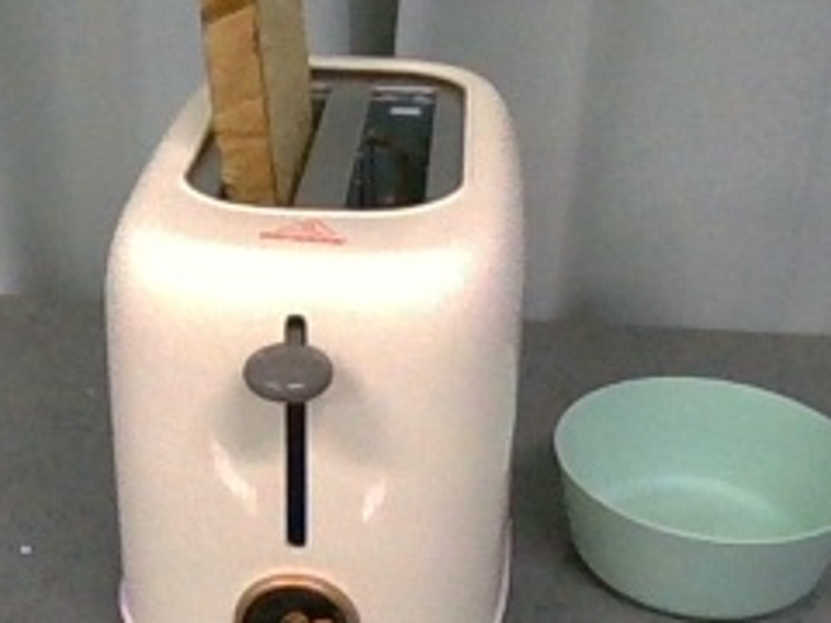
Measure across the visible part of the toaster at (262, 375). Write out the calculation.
Physical size ≈ 12.2 cm
Opposite edges: (112, 375), (517, 375)
Size in the image = 517 − 112 = 405 px
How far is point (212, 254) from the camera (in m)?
0.39
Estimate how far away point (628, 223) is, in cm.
71.0
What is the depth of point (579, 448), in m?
0.56
